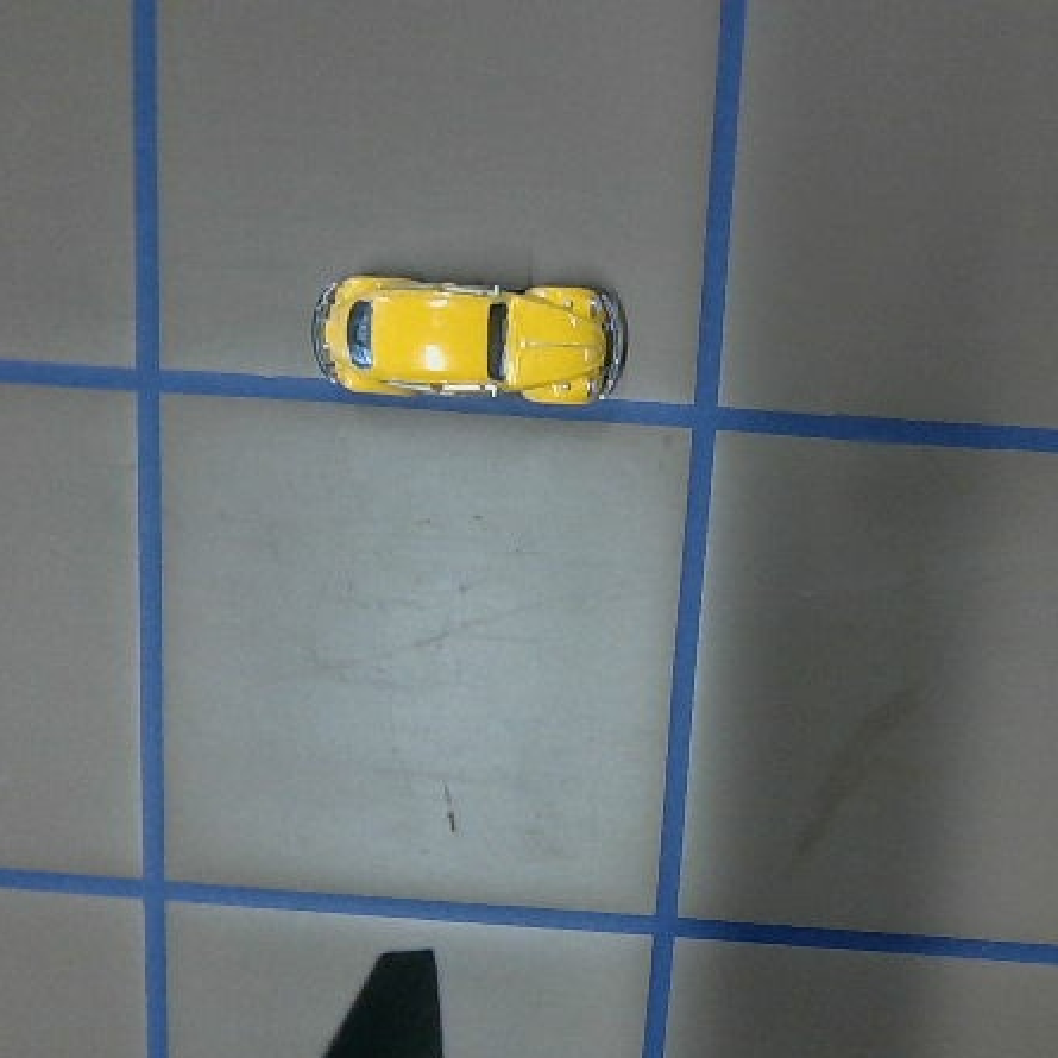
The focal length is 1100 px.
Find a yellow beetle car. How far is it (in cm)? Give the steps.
Location: (388, 334)
Edge pixels: (312, 332), (623, 348)
Apparent size = √((623 - 312)² + (348 - 332)²) = 311 px
Real size ≈ 12.8 cm
Depth = focal length · real size / apparent size = 1100 · 12.8 / 311 = 45.3 cm
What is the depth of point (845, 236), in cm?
45.8
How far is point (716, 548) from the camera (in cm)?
48.4
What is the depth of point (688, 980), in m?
0.522
